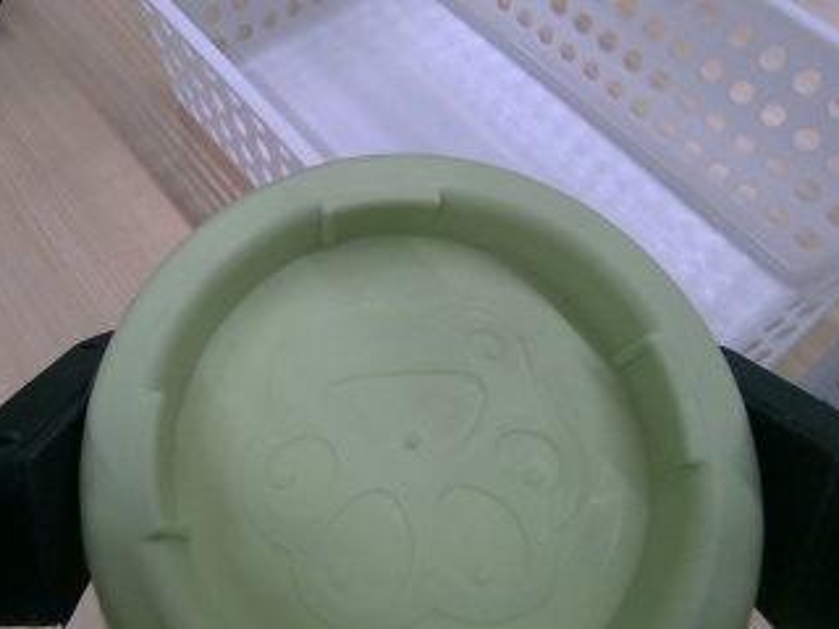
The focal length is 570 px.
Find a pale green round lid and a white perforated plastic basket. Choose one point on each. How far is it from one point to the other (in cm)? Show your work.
Pale green round lid: at (418, 438), depth ≈ 7.3 cm
White perforated plastic basket: at (696, 111), depth ≈ 22.9 cm
Gap in the image plane ≈ 16.7 cm
Depth gap = 22.9 - 7.3 = 15.6 cm
Distance = √(gap in the image plane² + depth gap²) = √(16.7² + 15.6²) = 22.9 cm
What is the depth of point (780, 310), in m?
0.223
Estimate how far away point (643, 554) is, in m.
0.068
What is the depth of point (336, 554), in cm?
6.8
